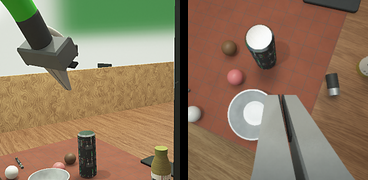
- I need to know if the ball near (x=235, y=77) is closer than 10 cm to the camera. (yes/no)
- No.
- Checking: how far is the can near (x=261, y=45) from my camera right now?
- ~24.4 cm.
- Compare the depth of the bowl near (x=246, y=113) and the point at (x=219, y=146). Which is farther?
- The point at (x=219, y=146).
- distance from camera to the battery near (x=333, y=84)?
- ~34.5 cm.
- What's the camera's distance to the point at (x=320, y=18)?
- ~38.8 cm.
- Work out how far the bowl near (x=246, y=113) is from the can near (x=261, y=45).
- ~18.7 cm.
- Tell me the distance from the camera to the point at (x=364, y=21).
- ~38.6 cm.
